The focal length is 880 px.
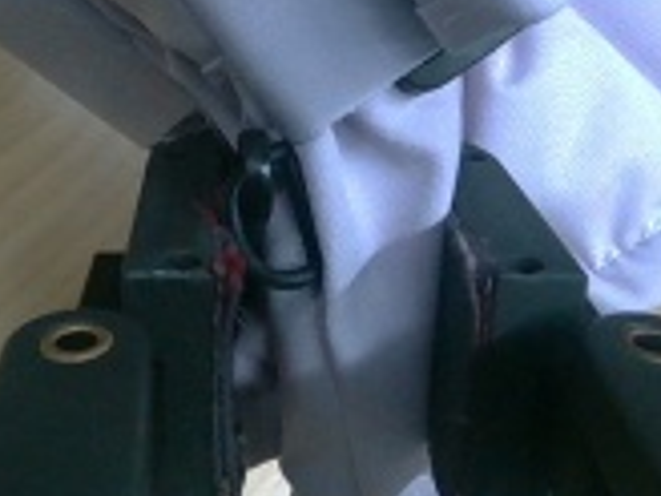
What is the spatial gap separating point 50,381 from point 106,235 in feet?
0.486

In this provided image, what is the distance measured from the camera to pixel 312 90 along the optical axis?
0.078m

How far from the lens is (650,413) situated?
66 millimetres

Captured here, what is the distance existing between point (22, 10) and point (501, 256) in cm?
5.8

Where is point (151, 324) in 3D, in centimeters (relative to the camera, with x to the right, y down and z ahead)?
(-1.6, 0.7, 7.5)

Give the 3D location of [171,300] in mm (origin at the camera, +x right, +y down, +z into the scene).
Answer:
(-14, 4, 75)

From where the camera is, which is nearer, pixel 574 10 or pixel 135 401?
pixel 135 401

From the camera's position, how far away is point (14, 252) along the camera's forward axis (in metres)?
0.200

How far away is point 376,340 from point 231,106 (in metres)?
0.028

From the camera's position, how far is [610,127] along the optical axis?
0.106 metres

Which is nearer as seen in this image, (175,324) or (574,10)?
(175,324)

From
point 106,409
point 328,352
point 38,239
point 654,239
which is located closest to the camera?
point 106,409

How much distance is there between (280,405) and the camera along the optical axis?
0.317ft

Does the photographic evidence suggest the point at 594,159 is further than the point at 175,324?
Yes

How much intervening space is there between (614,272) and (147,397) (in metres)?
0.067

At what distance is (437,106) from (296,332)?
2.7 centimetres

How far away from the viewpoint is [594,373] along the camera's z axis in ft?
0.236

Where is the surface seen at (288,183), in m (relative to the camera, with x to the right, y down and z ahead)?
(-0.004, -0.006, 0.085)

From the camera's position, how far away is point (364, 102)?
0.079 metres

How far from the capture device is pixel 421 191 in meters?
0.087

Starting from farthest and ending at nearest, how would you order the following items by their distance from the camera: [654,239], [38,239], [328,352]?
[38,239], [654,239], [328,352]

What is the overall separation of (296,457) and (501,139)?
0.043m

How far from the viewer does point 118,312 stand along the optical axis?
0.081 metres
